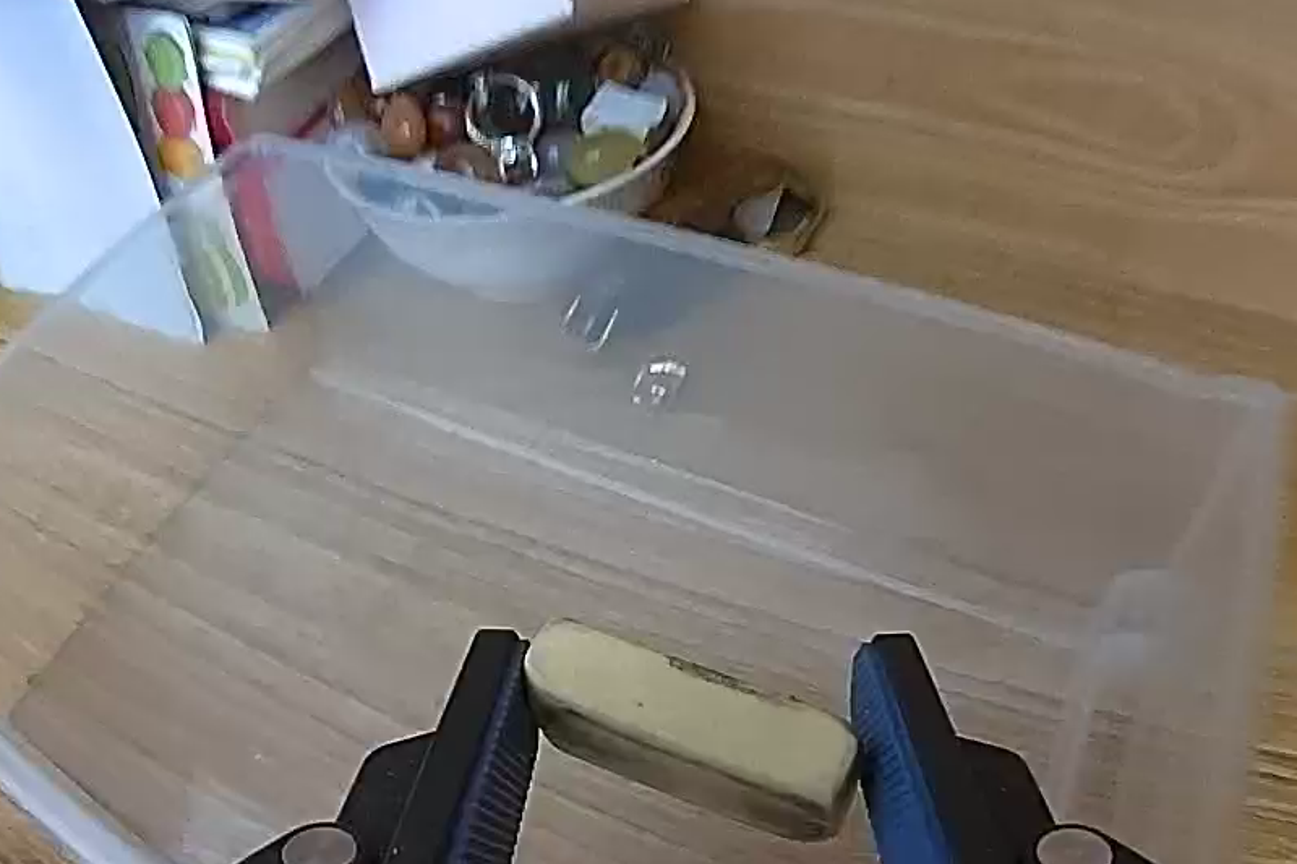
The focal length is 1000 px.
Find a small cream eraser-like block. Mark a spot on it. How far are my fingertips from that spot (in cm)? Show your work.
Where the fingertips would meet: at (694, 694), depth ~ 12.9 cm
Small cream eraser-like block: at (751, 756), depth ~ 10.4 cm
Ahead = object depth - fingertip depth = 10.4 - 12.9 = -2.5 cm
Right of the fingertips ~ 0.6 cm
Down from the fingertips ~ 0.0 cm
Straight-line distance = sqrt(ahead**2 + right**2 + down**2) = sqrt((-2.5)**2 + 0.6**2 + 0.0**2) = 2.6 cm
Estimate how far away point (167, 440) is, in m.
0.272
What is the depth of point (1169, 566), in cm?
20.1
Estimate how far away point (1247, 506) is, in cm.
15.1
